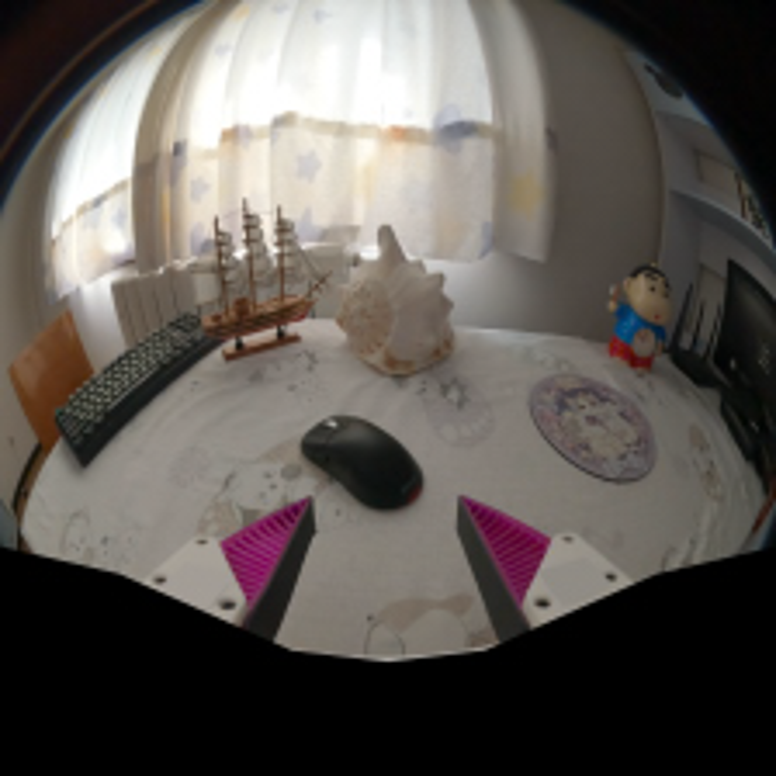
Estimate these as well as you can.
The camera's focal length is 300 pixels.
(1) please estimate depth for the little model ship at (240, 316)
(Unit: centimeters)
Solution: Approximately 39.9 cm.
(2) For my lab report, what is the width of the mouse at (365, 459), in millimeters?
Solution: roughly 62 mm
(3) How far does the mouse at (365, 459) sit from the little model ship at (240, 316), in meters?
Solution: It's about 0.294 m.
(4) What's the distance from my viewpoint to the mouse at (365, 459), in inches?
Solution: The depth is 10.0 in.
